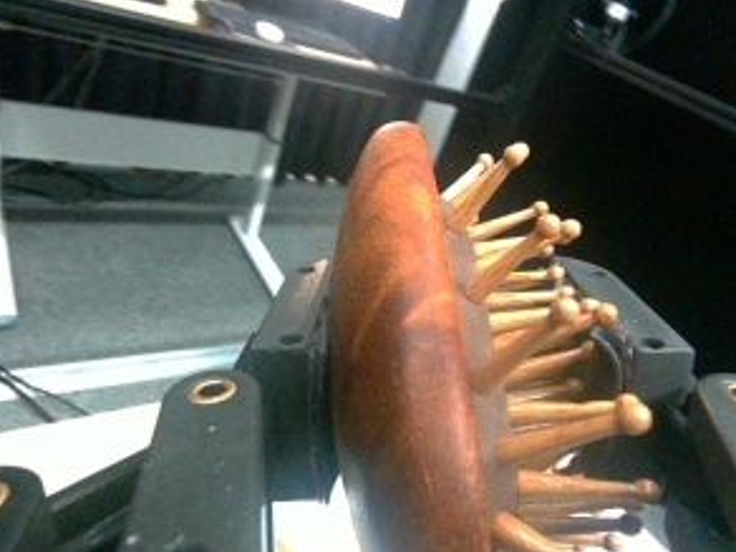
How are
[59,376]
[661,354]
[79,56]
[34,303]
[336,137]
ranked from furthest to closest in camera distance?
[336,137] → [79,56] → [34,303] → [59,376] → [661,354]

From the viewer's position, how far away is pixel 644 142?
1.171 meters

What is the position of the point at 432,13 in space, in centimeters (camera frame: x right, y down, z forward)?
(25.5, -103.0, 214.6)

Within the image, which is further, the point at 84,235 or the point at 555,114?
the point at 84,235

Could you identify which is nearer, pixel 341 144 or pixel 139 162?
pixel 139 162

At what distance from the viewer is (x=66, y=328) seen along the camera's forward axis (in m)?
1.367

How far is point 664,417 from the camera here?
7.6 centimetres

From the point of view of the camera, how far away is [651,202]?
3.809ft

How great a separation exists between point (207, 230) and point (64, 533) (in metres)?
1.928

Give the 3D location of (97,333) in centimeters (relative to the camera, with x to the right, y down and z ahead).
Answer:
(-66.9, 14.4, 138.5)

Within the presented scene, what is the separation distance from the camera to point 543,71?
1.331 m

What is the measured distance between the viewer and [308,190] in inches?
95.29

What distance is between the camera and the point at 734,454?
0.058 m

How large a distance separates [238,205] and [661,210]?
148.4 centimetres

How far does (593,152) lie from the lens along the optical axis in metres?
1.272

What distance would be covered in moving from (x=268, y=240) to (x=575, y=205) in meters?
1.083

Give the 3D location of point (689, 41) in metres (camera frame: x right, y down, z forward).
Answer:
(0.676, -0.493, 1.115)

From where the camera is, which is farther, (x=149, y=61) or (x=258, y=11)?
(x=149, y=61)

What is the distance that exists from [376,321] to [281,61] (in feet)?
3.469

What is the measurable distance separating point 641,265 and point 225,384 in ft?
4.178

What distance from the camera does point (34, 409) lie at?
117.2 cm

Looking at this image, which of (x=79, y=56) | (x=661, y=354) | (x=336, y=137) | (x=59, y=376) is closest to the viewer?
(x=661, y=354)

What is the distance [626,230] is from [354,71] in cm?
69.3
